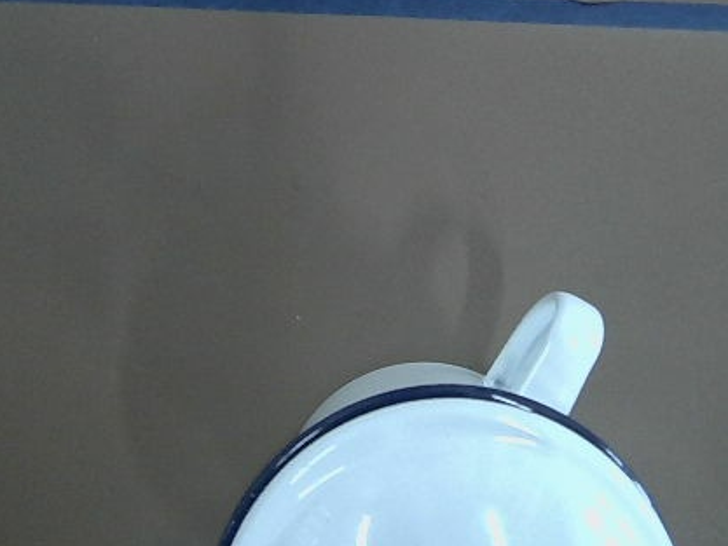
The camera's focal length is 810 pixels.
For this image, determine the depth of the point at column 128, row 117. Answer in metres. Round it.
0.29 metres
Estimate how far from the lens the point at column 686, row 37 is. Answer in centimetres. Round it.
28 centimetres
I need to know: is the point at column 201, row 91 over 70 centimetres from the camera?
No
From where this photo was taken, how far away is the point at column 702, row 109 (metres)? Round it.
0.28 metres
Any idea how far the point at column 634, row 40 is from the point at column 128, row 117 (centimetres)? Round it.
18 centimetres
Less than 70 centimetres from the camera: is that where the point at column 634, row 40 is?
Yes
